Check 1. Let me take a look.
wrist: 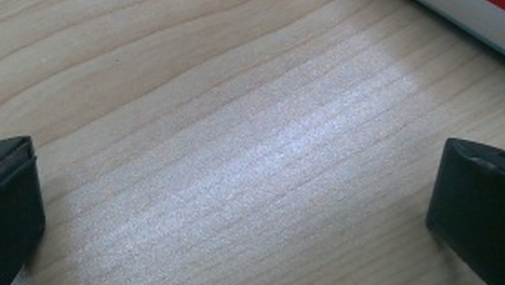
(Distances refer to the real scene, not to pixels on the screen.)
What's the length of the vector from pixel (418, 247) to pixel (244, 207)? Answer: Close to 0.044 m.
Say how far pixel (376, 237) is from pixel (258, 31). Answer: 0.068 m or so.
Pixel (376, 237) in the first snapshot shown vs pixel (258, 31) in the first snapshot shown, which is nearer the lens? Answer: Looks like pixel (376, 237) in the first snapshot shown.
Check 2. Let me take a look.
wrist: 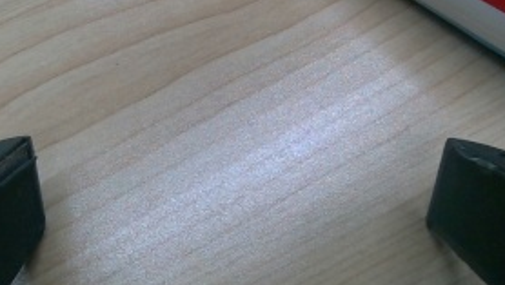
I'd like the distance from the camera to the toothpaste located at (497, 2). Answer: I'd say 0.112 m.
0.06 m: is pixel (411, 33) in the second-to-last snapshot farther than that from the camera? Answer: yes
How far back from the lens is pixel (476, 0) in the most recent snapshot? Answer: About 0.115 m from the camera.
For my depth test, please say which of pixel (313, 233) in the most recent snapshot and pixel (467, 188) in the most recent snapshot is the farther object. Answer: pixel (313, 233) in the most recent snapshot
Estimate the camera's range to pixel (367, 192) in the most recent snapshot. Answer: The depth is 0.105 m.
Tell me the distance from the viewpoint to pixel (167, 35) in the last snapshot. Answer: Approximately 0.118 m.
